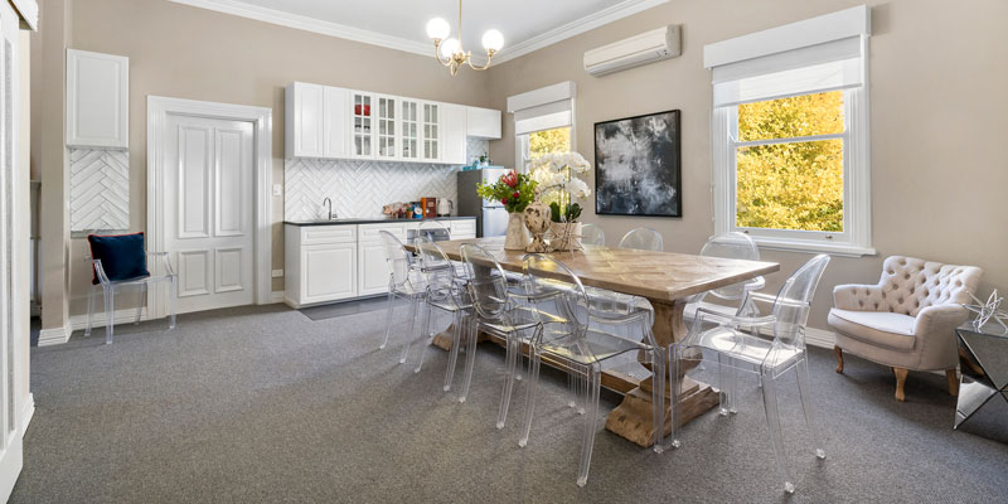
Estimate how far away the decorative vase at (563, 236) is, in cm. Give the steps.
Edge pixels: (549, 237), (580, 237)
Real size ≈ 20.4 cm
Size in the image = 580 - 549 = 31 px
Focal length ≈ 510 px
Distance from the camera = focal length × real size / size in the image = 510 × 20.4 / 31 = 335.6 cm
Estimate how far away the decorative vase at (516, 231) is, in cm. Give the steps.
Edge pixels: (521, 212), (515, 250)
Real size ≈ 27.3 cm
Size in the image = √((521 - 515)² + (250 - 212)²) = 38 px
Distance from the camera = focal length × real size / size in the image = 510 × 27.3 / 38 = 366.4 cm
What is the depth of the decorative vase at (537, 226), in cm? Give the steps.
Edge pixels: (537, 201), (537, 252)
Real size ≈ 32.8 cm
Size in the image = 252 - 201 = 51 px
Distance from the camera = focal length × real size / size in the image = 510 × 32.8 / 51 = 328.0 cm
